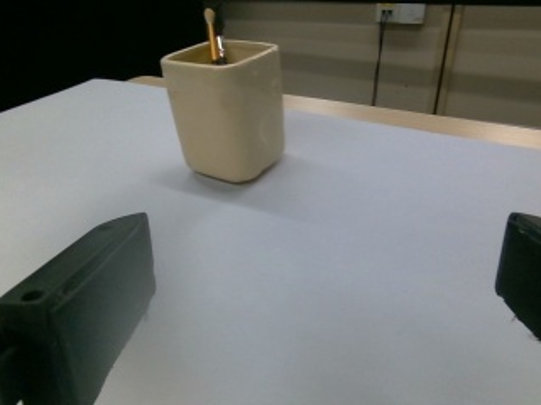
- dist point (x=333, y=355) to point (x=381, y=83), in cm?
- 146 cm.
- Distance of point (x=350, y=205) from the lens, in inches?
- 12 in.
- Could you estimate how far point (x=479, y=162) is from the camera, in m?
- 0.34 m.
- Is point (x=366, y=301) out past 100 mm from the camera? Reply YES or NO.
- YES.
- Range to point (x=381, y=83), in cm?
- 147 cm.
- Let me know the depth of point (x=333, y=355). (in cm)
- 20 cm.
